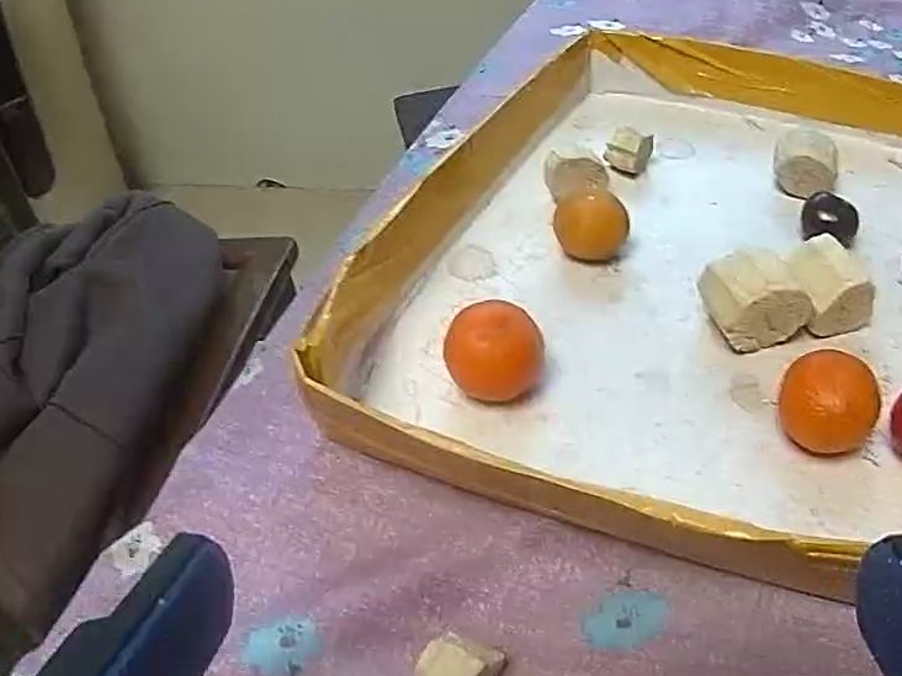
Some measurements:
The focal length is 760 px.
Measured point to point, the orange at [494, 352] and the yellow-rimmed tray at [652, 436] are 0.060 meters apart.
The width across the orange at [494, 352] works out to 0.034 meters.
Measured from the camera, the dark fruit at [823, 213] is 0.326 meters away.
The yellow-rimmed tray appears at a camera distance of 0.254 meters.
